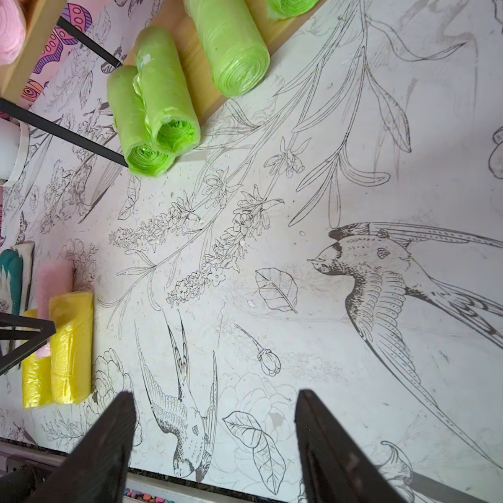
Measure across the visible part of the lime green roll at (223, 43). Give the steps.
Physical size ≈ 5.2 cm
Opposite edges: (203, 51), (257, 30)
Size in pixels = √((257 - 203)² + (51 - 30)²) = 58 px
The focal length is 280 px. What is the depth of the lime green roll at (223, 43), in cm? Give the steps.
Distance = focal length × physical size / size in pixels = 280 × 5.2 / 58 = 25.1 cm
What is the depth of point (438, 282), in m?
0.18
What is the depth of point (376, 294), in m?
0.20
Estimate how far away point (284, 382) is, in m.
0.24
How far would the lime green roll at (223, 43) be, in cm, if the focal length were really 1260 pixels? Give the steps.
Distance = focal length × physical size / size in pixels = 1260 × 5.2 / 58 = 113.0 cm
